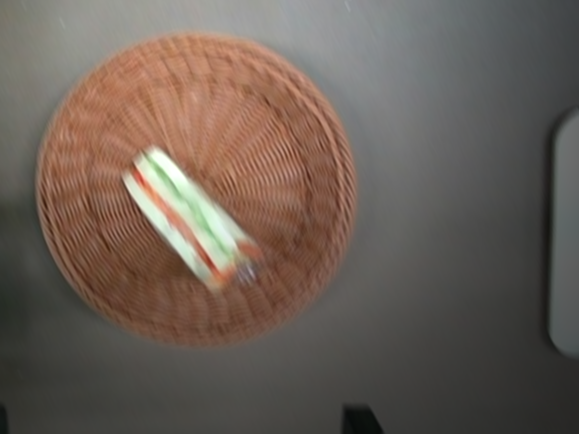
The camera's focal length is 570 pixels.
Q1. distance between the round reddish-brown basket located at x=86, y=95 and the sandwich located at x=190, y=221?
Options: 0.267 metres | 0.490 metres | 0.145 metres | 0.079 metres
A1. 0.145 metres

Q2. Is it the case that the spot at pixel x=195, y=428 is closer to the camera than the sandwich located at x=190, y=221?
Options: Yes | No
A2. No

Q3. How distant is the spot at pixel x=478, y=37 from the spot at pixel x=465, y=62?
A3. 0.025 metres

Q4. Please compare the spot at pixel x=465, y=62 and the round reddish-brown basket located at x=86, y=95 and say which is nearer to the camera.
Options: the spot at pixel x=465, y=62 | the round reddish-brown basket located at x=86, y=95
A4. the round reddish-brown basket located at x=86, y=95

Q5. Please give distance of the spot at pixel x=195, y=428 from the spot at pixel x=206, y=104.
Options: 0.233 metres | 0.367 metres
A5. 0.367 metres

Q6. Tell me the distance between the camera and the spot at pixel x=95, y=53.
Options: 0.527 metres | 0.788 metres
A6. 0.527 metres

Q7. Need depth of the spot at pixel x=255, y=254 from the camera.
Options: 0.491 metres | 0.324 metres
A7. 0.491 metres

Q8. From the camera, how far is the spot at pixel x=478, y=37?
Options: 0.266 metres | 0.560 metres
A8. 0.560 metres

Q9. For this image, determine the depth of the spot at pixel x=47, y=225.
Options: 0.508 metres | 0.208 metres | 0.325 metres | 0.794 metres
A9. 0.508 metres

